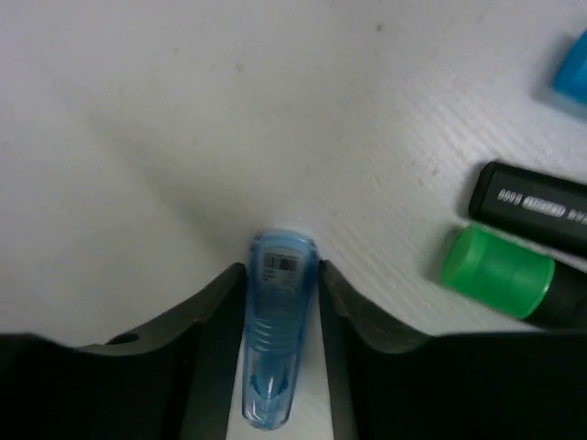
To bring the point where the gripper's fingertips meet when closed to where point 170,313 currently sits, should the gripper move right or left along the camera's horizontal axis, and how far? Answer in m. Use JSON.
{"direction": "left", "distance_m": 0.027}

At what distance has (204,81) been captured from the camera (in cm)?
14.6

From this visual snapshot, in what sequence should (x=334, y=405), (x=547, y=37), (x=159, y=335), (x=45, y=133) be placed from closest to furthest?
1. (x=159, y=335)
2. (x=334, y=405)
3. (x=547, y=37)
4. (x=45, y=133)

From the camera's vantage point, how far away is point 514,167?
0.133 m

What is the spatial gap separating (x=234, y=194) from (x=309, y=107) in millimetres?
46

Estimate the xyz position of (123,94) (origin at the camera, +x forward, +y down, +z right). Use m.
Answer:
(0.149, -0.053, -0.071)

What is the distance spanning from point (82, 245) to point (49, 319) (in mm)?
40

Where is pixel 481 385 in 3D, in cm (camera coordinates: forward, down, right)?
(3.0, 1.4, 1.6)

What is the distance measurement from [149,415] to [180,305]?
0.131 feet

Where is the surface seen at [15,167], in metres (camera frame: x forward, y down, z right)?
(0.157, -0.024, -0.123)

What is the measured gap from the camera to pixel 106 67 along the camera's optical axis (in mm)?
148

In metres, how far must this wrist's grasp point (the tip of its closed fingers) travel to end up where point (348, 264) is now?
0.027

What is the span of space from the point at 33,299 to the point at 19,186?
0.169 feet

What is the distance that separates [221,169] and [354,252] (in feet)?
0.211

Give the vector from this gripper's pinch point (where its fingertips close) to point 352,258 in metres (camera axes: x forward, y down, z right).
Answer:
(0.000, -0.004, 0.029)

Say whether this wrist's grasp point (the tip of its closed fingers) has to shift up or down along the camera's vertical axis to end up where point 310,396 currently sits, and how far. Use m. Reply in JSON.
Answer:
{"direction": "down", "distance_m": 0.057}

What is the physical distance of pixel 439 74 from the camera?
0.138m

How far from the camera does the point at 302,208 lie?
148mm

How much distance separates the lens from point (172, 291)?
0.517 feet

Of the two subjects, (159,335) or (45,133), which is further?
(45,133)

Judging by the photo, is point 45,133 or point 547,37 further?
point 45,133

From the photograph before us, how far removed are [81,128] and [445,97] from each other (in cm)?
15.0

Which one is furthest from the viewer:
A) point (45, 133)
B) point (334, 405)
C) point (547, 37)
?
point (45, 133)

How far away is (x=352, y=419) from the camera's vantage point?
6.7 centimetres

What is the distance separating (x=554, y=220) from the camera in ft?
0.424

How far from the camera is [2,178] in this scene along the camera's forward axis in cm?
15.8
